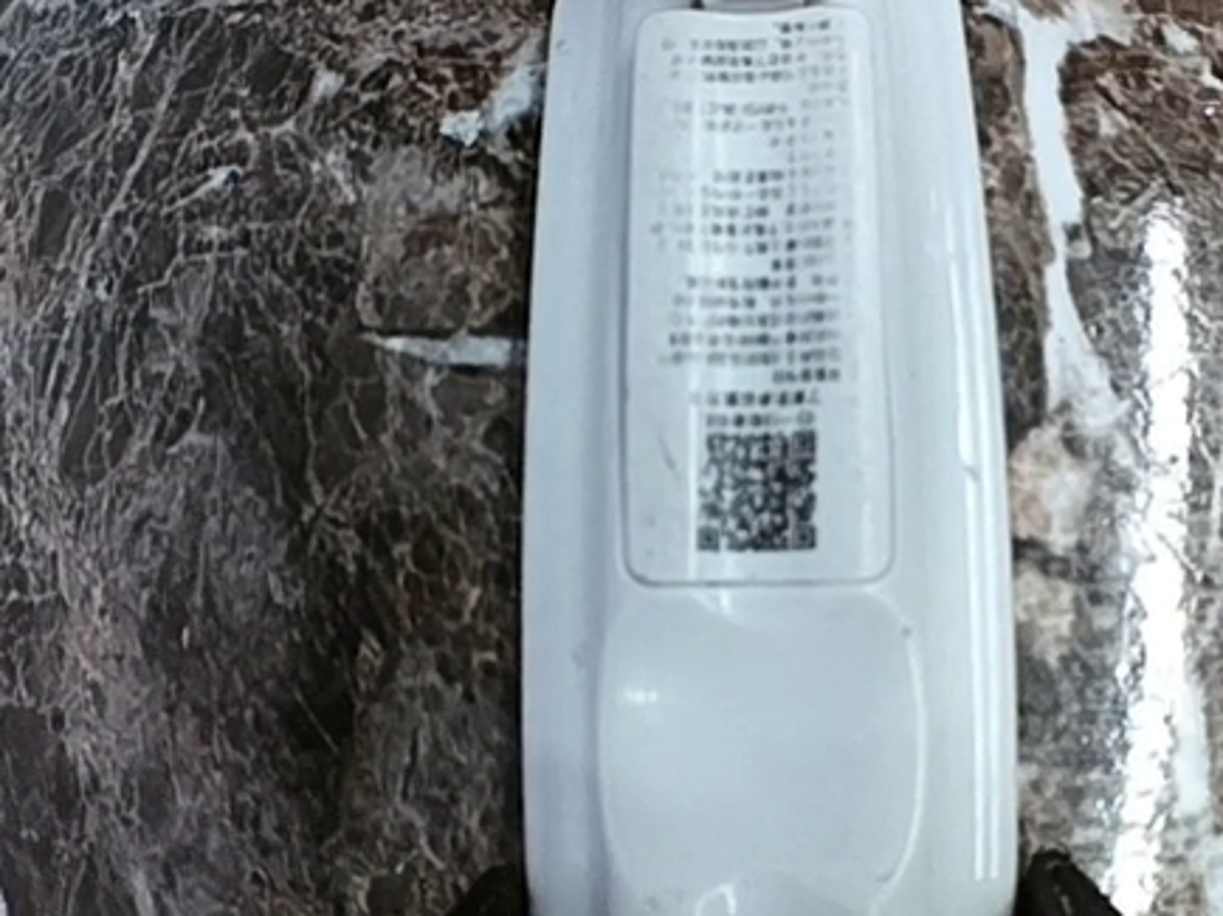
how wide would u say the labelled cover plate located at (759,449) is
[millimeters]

23

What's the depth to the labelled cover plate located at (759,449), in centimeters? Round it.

9

